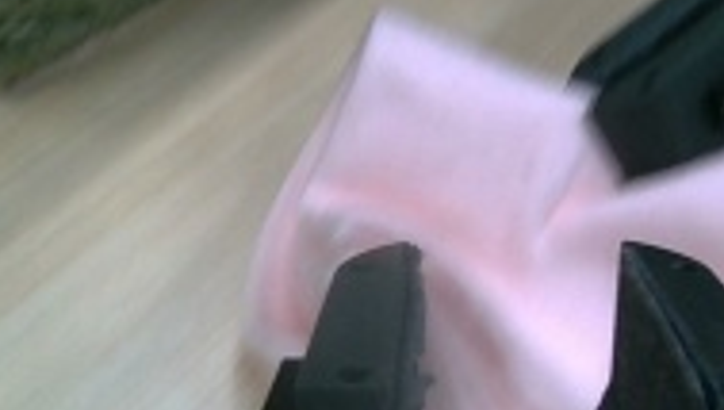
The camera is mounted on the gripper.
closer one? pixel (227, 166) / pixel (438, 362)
pixel (438, 362)
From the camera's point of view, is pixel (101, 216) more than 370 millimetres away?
no
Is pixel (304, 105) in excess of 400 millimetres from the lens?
no
